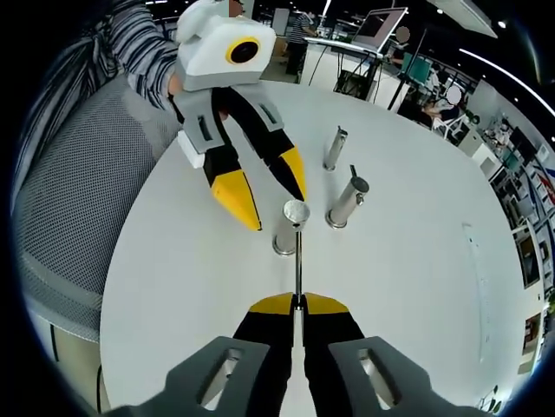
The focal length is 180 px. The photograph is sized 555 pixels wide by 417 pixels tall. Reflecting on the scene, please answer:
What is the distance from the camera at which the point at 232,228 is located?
184 millimetres

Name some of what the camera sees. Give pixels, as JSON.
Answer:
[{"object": "cotter pin", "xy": [298, 261]}]

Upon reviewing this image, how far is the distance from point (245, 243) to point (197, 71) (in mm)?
160

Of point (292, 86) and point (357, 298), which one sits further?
point (292, 86)

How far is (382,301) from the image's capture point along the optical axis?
6.38 inches

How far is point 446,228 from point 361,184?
23.5cm

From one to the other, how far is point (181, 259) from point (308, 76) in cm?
211.6

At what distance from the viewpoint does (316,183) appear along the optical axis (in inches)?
9.30

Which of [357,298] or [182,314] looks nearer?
[182,314]

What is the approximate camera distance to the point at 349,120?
1.192ft

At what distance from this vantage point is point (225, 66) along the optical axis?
99mm

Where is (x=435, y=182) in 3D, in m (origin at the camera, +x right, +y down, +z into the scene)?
(0.324, -0.067, 0.305)

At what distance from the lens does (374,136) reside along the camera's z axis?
0.342 m

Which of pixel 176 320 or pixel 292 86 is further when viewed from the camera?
pixel 292 86

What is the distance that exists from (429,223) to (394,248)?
10.7 cm

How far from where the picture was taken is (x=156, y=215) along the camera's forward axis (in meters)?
0.175

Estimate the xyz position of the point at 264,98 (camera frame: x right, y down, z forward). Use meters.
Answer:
(-0.023, -0.109, 0.151)

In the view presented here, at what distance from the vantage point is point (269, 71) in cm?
274.8
